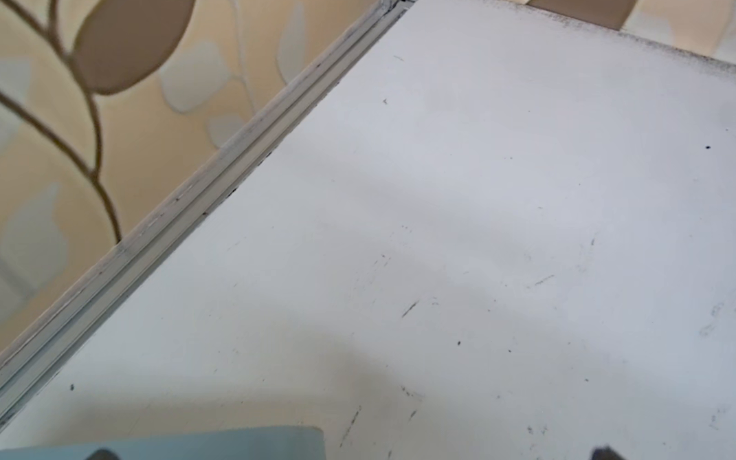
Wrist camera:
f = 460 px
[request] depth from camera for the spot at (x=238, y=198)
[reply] 0.313 m
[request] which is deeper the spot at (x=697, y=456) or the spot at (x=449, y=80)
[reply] The spot at (x=449, y=80)
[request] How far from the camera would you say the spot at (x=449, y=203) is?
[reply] 0.313 m
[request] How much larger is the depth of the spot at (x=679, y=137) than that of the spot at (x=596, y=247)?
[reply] 0.057 m
